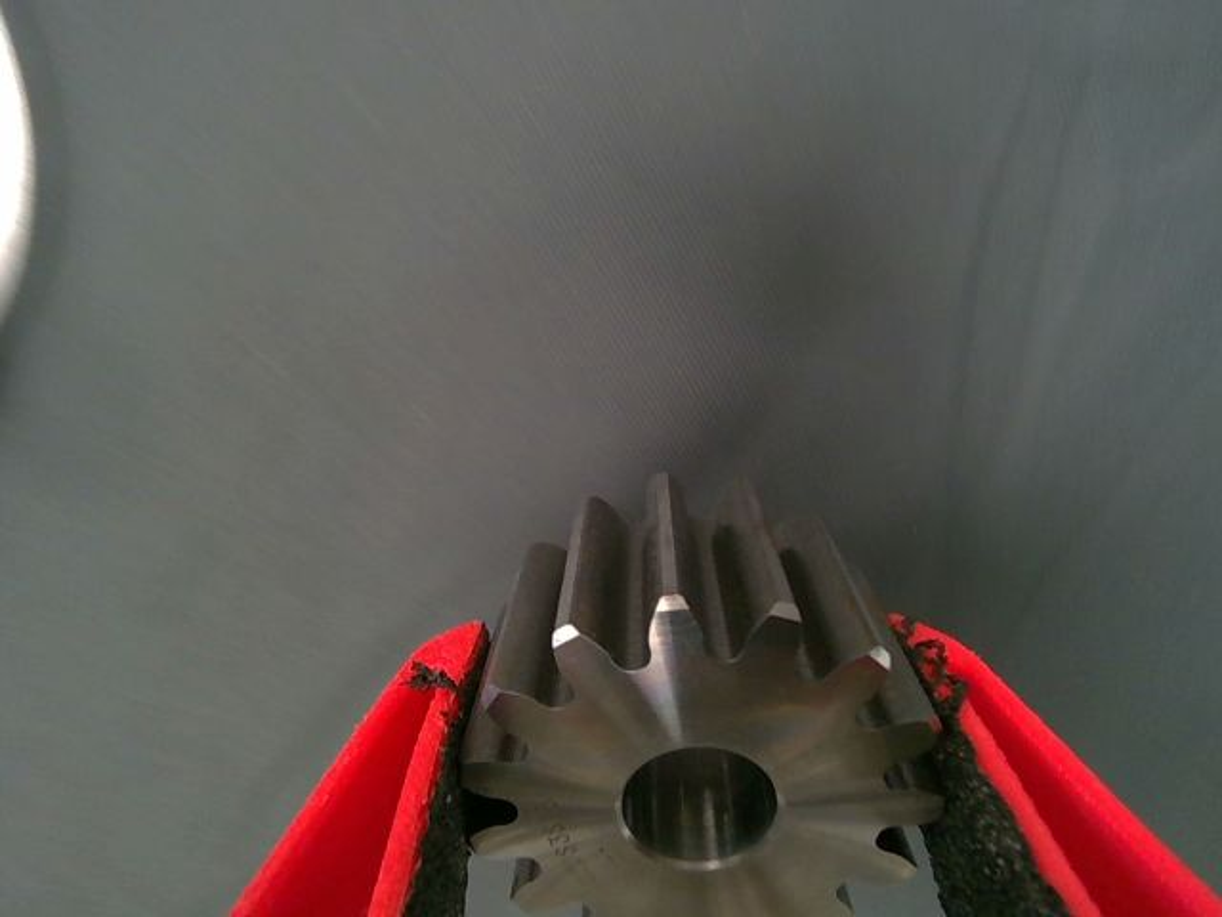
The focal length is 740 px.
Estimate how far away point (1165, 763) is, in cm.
20.3
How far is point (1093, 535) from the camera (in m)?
0.177
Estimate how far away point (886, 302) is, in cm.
15.5
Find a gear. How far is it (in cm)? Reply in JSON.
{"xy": [701, 707], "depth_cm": 7.1}
